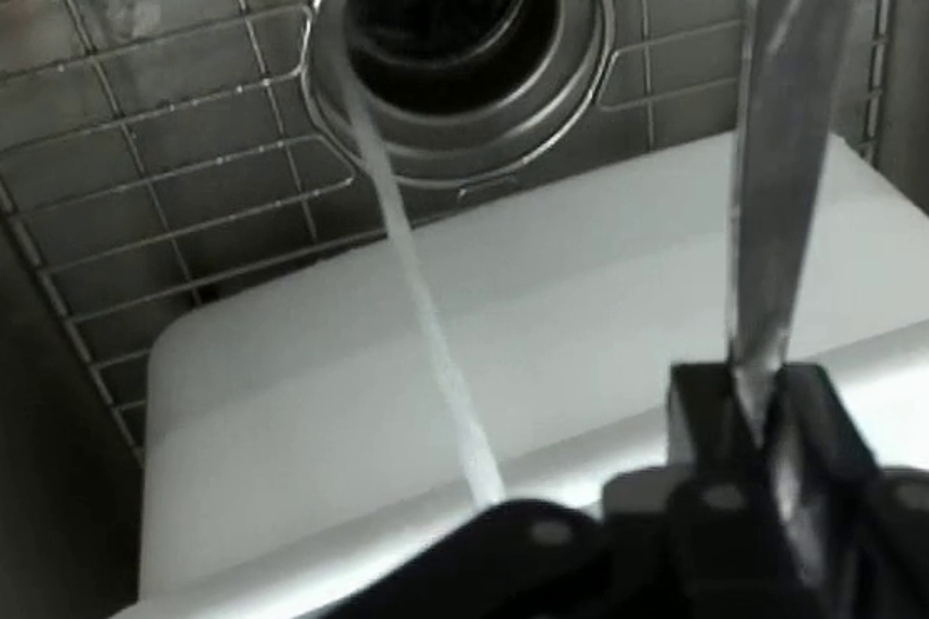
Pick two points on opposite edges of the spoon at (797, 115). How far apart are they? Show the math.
Physical size ≈ 1.1 cm
Edges: (743, 105), (830, 122)
Size in pixels = √((830 - 743)² + (122 - 105)²) = 89 px
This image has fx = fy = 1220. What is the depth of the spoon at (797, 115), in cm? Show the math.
Distance = focal length × physical size / size in pixels = 1220 × 1.1 / 89 = 15.1 cm
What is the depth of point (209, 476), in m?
0.41
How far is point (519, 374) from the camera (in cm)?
40.2
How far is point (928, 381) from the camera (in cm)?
36.7
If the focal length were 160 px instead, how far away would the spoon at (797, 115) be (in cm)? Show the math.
Distance = focal length × physical size / size in pixels = 160 × 1.1 / 89 = 2.0 cm
